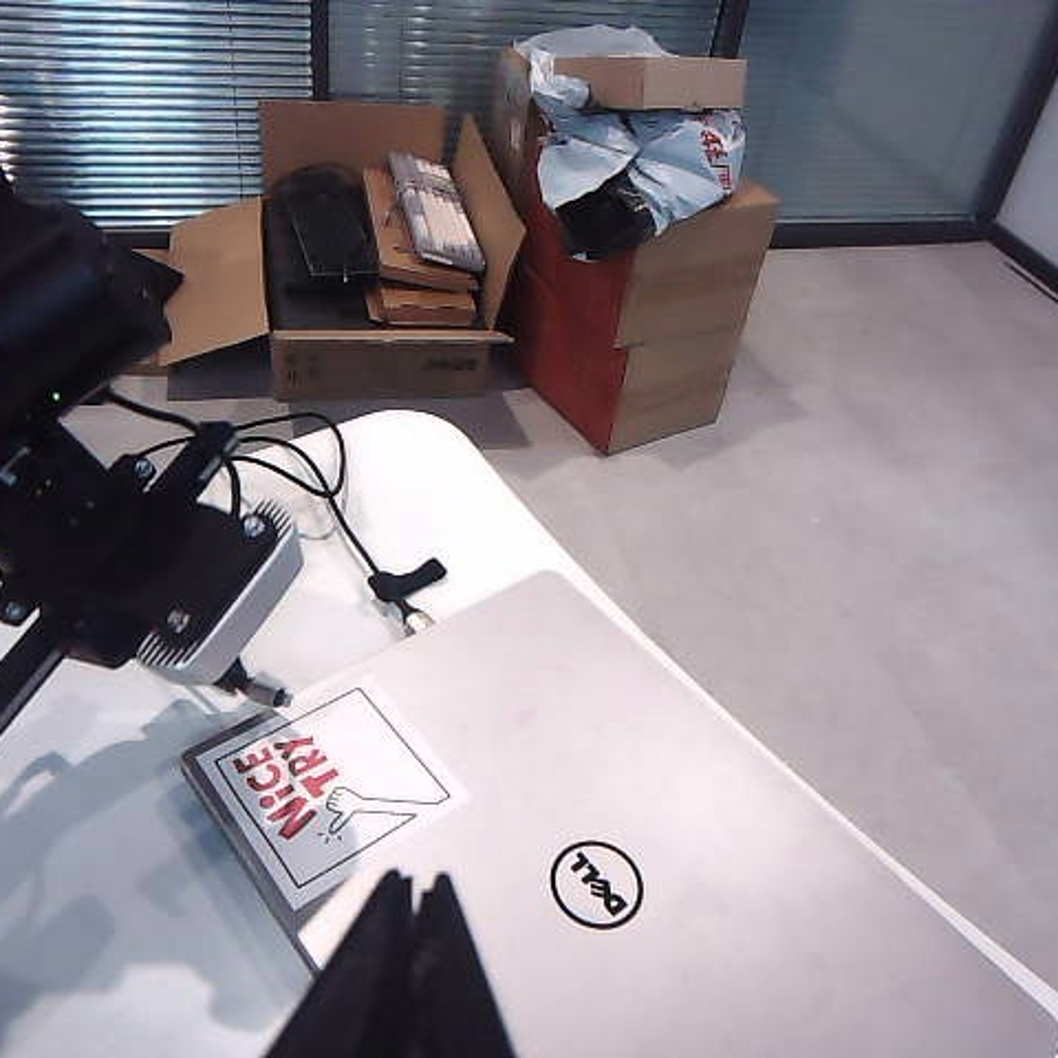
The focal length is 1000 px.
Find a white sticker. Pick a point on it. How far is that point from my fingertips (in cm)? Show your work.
Where the fingertips would meet: pixel (421, 916), depth ≈ 9.6 cm
White sticker: pixel (333, 781), depth ≈ 45.5 cm
Forward = object depth − fingertip depth = 45.5 − 9.6 = 35.9 cm
Right of the fingertips ≈ -7.3 cm
Down from the fingertips ≈ 7.9 cm
Total distance = √(forward² + right² + down²) = √(35.9² + (-7.3)² + 7.9²) = 37.5 cm
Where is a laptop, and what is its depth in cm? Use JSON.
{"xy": [666, 898], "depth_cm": 43.0}
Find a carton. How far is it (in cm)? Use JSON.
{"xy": [221, 309], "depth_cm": 189.5}
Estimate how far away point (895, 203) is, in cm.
274.4
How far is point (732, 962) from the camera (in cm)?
41.1
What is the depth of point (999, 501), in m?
1.90
